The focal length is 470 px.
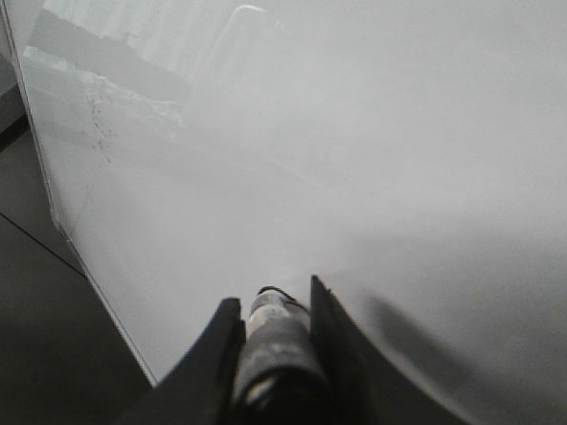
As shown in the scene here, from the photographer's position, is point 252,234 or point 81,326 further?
point 81,326

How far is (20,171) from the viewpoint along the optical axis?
74.0 centimetres

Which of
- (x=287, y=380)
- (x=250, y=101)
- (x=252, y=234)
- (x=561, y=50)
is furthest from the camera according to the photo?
(x=252, y=234)

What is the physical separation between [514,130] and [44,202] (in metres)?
0.804

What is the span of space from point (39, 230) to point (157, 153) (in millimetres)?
605

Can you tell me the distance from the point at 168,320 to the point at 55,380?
0.718 m

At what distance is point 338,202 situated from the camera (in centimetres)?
16.9

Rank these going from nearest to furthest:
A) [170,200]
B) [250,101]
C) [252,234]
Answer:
[250,101] → [252,234] → [170,200]

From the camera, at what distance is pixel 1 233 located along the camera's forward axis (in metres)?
0.755

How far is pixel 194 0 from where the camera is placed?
0.206 metres

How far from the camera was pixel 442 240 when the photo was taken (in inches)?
5.38

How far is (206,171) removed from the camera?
244mm

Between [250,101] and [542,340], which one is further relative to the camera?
[250,101]

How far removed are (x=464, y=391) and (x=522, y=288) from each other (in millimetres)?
44

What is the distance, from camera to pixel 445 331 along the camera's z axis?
0.147 meters

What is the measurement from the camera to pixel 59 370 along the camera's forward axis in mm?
930

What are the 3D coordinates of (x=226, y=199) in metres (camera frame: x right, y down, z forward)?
(-0.029, -0.007, 0.236)

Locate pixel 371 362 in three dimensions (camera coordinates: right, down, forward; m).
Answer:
(0.015, 0.025, 0.080)

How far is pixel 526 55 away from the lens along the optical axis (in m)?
0.103

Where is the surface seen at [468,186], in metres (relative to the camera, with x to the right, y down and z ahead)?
(0.048, -0.007, 0.125)

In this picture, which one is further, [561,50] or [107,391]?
[107,391]

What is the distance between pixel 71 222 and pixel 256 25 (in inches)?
20.36

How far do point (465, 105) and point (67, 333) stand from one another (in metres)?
0.947
